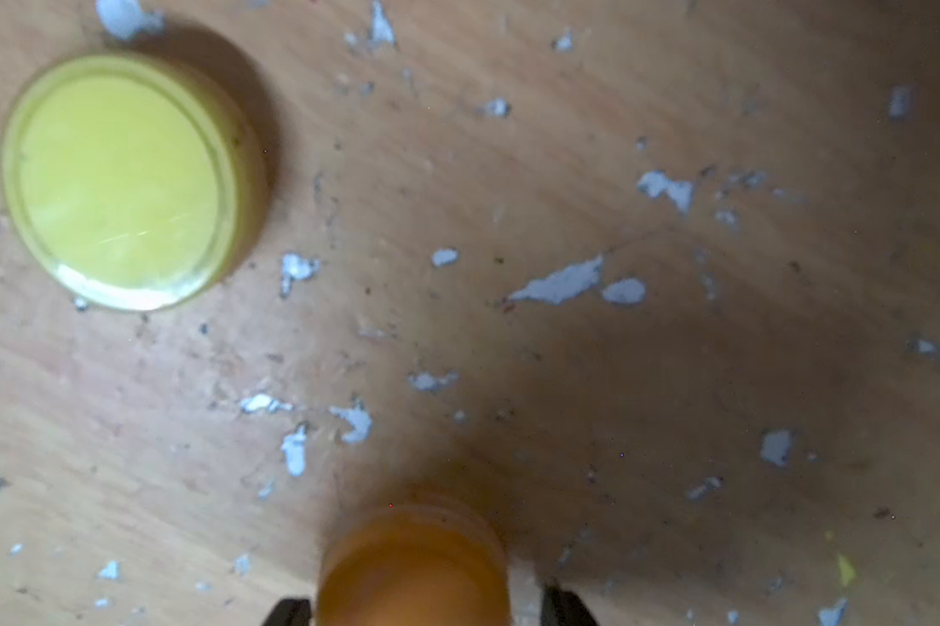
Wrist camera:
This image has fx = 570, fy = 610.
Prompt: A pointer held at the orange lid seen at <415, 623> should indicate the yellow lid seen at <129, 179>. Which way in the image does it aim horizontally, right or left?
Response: left

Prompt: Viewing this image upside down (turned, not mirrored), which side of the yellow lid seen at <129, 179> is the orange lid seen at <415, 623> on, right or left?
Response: left

